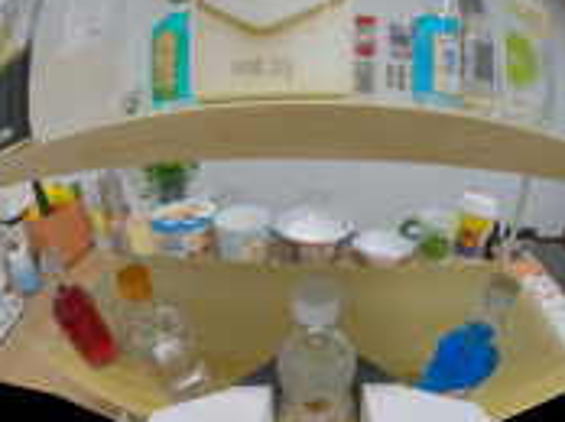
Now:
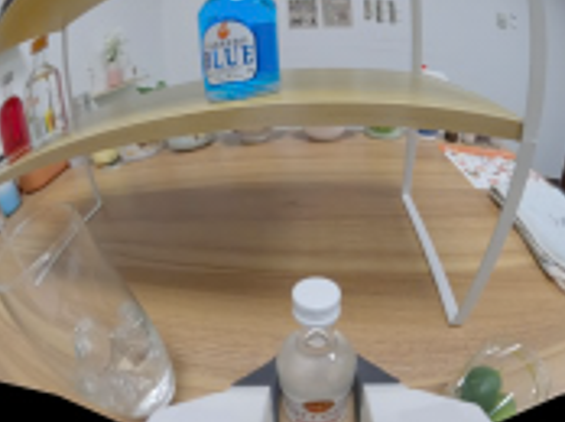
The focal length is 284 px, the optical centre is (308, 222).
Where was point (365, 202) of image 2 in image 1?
hidden
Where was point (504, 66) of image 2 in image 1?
hidden
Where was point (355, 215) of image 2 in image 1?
hidden
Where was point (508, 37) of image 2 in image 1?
hidden
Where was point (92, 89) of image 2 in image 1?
hidden
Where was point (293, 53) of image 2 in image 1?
hidden
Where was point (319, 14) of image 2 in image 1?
hidden
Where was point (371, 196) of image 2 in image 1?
hidden
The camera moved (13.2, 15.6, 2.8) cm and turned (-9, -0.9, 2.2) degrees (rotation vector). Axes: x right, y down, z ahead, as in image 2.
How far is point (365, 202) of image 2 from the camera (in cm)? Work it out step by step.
In image 1: hidden, so can't triangulate
Estimated depth ≈ 34.4 cm
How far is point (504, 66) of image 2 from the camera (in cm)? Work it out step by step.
In image 1: hidden, so can't triangulate
Estimated depth ≈ 147.7 cm
